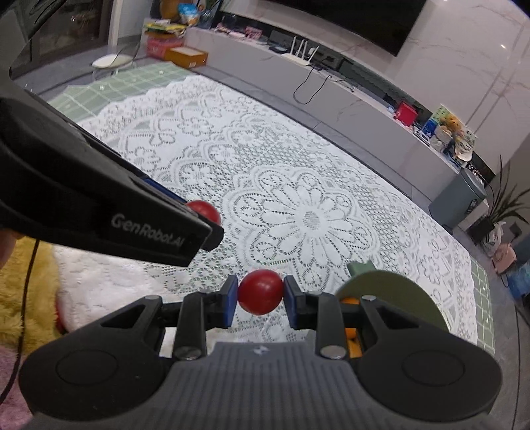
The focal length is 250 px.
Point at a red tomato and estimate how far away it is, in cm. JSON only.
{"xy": [260, 291], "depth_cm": 14.4}
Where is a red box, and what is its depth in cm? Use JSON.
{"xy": [405, 114], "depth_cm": 140.1}
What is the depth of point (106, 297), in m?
0.211
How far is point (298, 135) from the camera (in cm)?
52.7
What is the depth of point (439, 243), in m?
0.466
